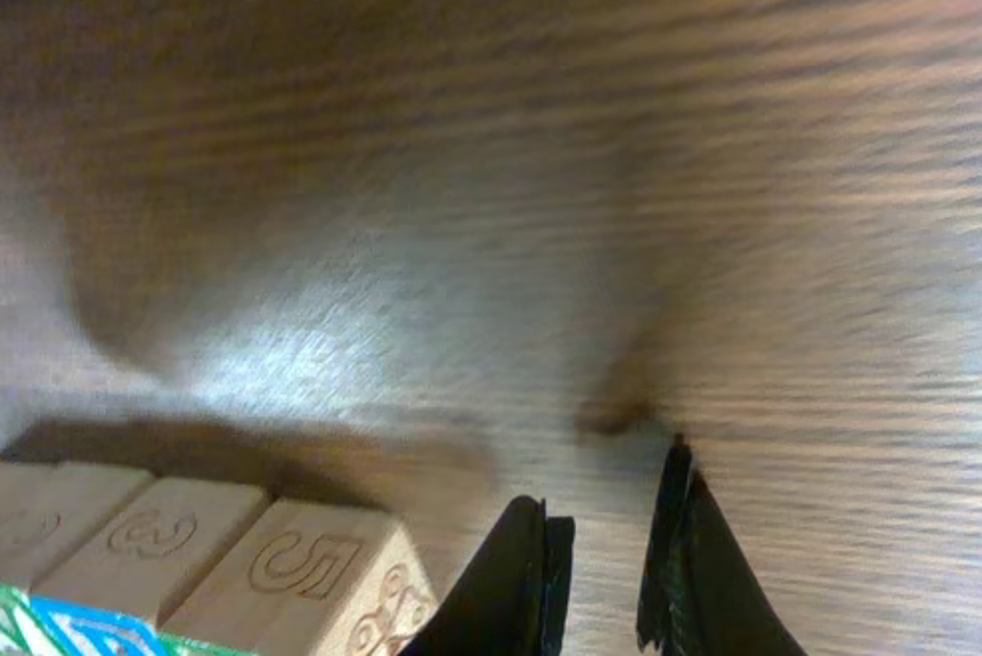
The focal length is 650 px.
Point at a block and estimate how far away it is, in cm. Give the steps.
Position in the image: (315, 589)
Edges: (208, 578), (425, 578)
Apparent span = 425 - 208 = 217 px
Actual span: about 3.8 cm
Depth = focal length * actual span / apparent span = 650 * 3.8 / 217 = 11.4 cm
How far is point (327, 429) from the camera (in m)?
0.116
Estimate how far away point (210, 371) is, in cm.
11.7
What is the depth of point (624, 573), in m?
0.067
